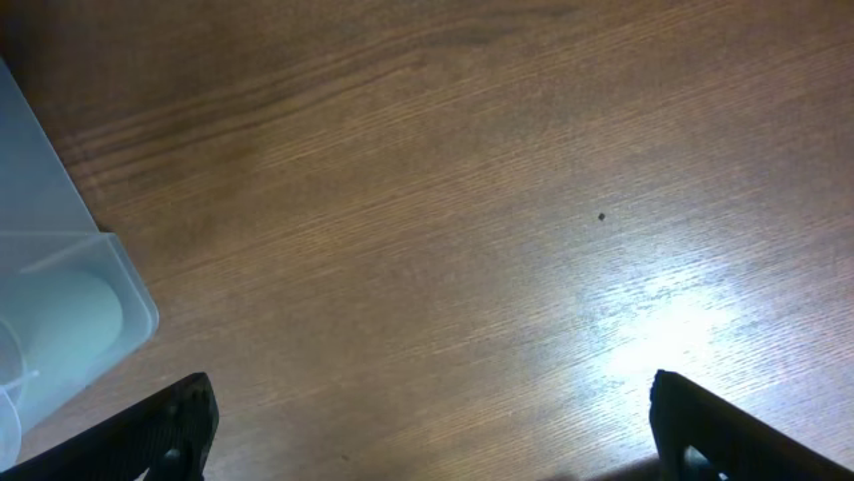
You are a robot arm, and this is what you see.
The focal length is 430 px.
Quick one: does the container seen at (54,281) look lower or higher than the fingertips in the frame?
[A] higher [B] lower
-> A
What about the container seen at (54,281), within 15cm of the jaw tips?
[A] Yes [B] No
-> B
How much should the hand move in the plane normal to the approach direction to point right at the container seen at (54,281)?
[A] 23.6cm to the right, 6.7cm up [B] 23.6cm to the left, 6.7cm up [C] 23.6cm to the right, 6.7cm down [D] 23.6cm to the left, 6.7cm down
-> D
